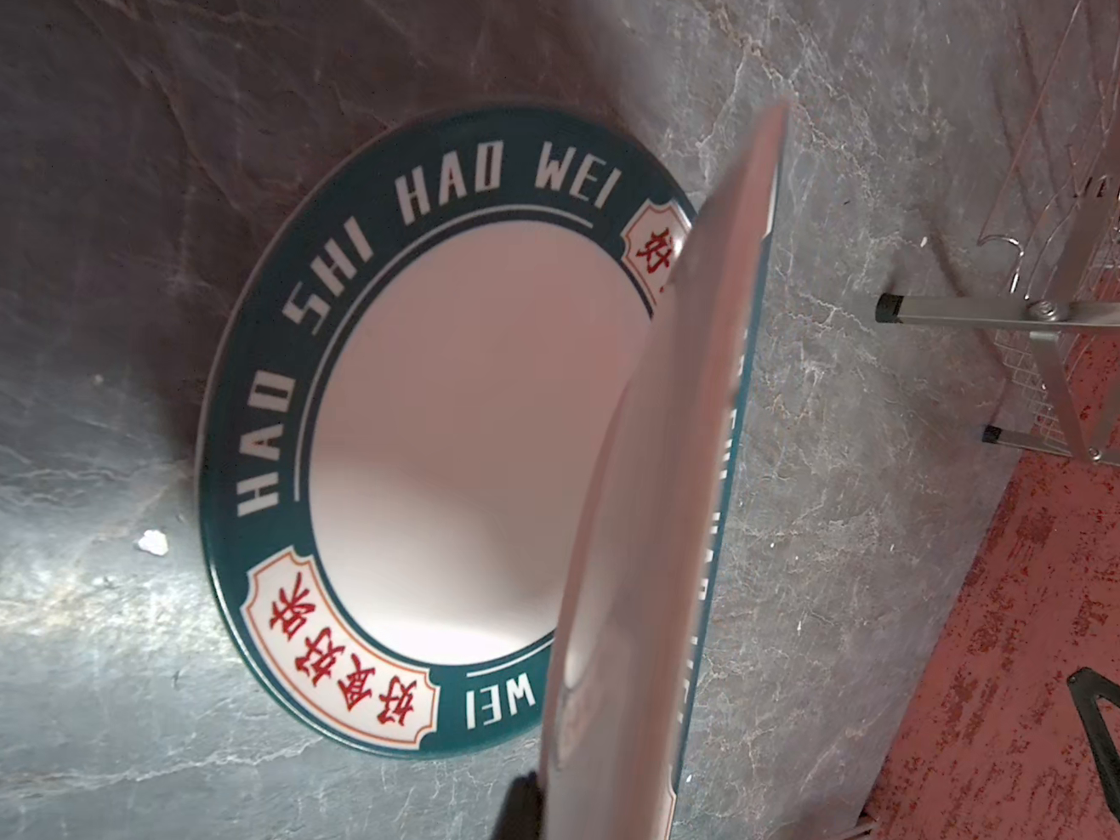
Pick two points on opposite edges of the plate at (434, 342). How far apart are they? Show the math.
True size ~ 15.4 cm
Opposite edges: (320, 731), (508, 106)
Size in the image = sqrt((508 - 320)**2 + (731 - 106)**2) = 653 px
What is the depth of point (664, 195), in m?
0.174
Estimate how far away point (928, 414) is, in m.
0.447
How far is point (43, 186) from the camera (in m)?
0.112
